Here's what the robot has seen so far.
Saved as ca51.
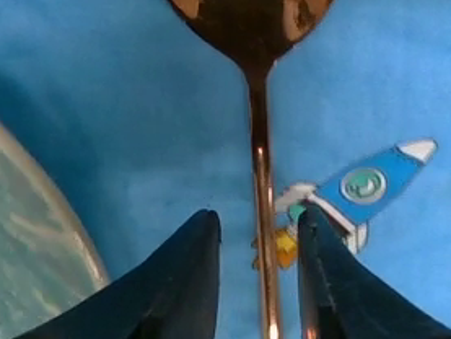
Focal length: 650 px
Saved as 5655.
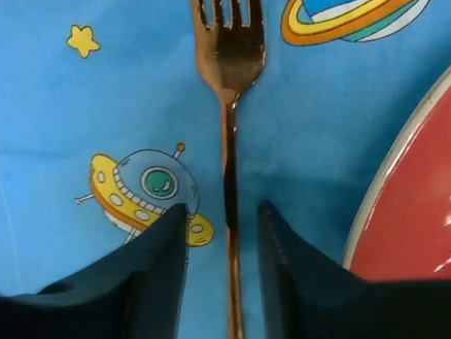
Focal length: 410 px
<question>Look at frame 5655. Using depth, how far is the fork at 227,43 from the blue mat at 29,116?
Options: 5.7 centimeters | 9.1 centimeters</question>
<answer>9.1 centimeters</answer>
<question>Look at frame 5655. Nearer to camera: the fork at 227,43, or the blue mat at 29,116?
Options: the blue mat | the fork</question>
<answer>the fork</answer>
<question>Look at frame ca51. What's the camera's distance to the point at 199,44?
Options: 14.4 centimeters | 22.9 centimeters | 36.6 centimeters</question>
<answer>14.4 centimeters</answer>
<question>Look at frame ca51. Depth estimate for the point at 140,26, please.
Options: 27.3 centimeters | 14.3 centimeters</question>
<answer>14.3 centimeters</answer>
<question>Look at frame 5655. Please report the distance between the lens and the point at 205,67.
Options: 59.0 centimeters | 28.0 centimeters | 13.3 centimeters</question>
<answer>13.3 centimeters</answer>
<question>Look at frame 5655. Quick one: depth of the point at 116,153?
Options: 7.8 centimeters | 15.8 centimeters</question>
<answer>15.8 centimeters</answer>
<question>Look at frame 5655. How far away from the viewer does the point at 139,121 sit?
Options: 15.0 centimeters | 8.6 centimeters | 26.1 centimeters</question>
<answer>15.0 centimeters</answer>
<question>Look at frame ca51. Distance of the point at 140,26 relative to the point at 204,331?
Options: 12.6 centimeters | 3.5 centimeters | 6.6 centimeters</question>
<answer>6.6 centimeters</answer>
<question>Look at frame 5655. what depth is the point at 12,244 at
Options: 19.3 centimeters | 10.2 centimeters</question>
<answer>19.3 centimeters</answer>
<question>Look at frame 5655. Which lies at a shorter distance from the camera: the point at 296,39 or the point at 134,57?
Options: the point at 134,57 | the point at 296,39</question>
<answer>the point at 296,39</answer>
